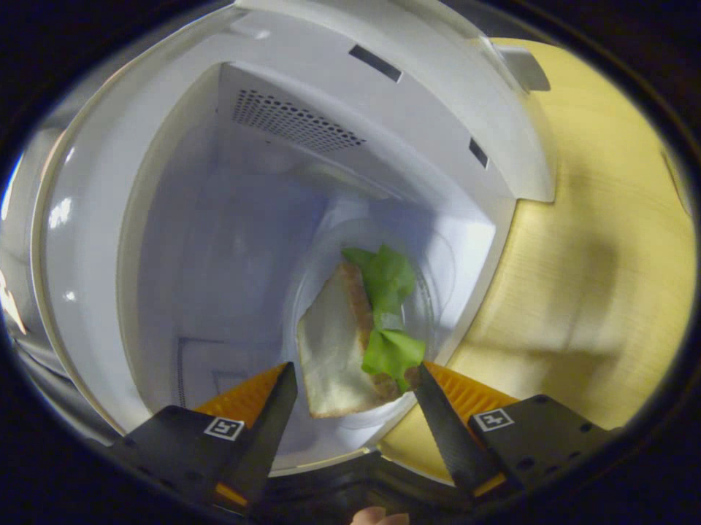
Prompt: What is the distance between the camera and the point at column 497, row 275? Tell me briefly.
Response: That's 0.169 m.

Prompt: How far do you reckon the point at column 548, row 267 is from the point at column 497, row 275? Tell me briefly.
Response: They're about 0.047 m apart.

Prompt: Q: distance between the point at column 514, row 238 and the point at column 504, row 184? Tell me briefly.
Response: Just about 0.056 m.

